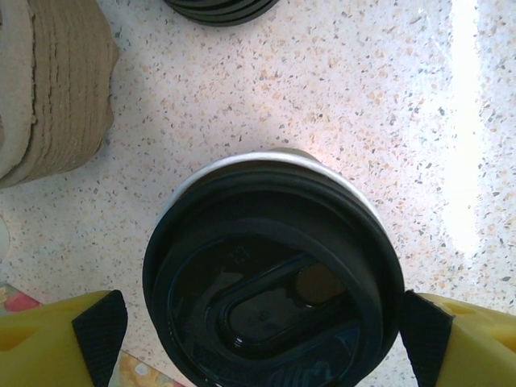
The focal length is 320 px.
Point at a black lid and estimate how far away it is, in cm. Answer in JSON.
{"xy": [270, 274], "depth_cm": 8.9}
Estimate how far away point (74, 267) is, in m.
0.259
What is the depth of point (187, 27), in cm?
19.6
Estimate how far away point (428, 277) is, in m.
0.219
